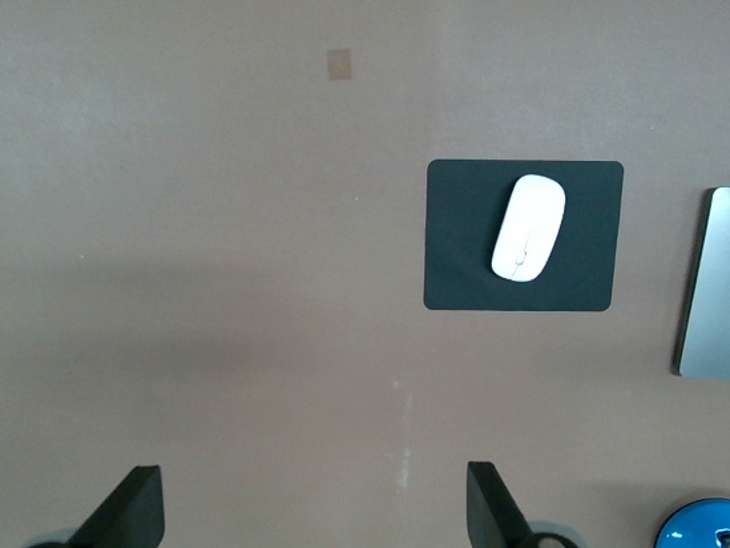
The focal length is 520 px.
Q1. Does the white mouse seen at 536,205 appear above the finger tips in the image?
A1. yes

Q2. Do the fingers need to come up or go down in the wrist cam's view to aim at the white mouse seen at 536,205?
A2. up

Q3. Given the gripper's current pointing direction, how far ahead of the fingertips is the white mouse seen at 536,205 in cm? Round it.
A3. 37 cm

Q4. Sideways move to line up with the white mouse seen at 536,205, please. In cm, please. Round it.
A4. right by 20 cm

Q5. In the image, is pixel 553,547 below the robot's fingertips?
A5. yes

